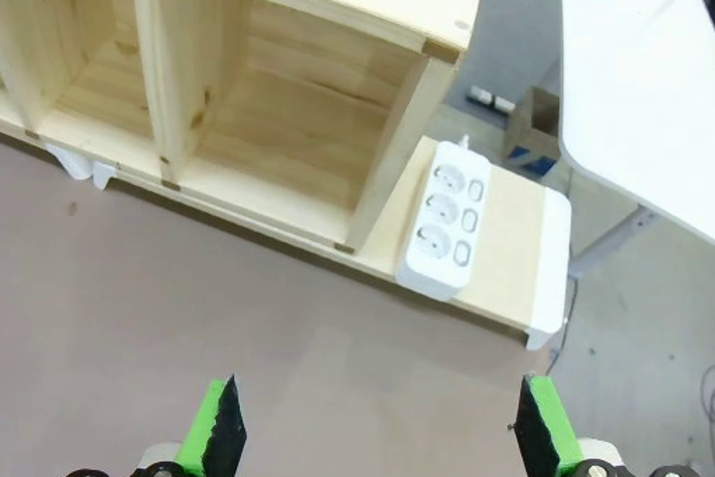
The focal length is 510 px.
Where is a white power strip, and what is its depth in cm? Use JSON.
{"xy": [442, 242], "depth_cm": 50.3}
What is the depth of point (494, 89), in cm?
211.2
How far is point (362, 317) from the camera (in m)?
0.548
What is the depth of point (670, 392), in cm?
168.6
